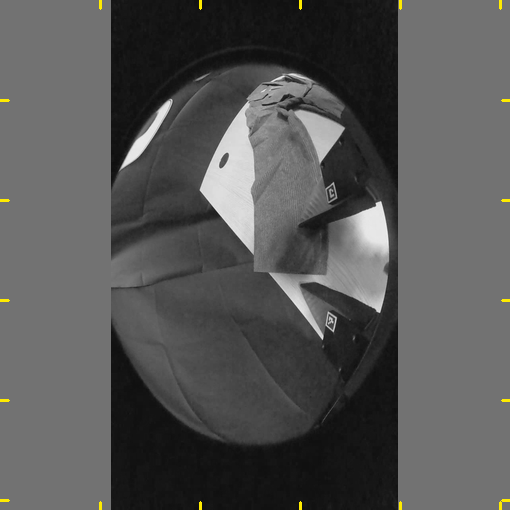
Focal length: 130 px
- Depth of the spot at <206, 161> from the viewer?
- 14.1 inches
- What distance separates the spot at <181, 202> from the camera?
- 15.5 inches
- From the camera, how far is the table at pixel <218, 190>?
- 12.7 inches
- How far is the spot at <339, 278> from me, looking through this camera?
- 5.1 inches
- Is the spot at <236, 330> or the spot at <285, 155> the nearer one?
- the spot at <285, 155>
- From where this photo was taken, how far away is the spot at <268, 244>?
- 8.2 inches
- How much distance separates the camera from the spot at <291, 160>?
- 6.3 inches
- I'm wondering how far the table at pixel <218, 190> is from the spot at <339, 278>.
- 15.1 inches
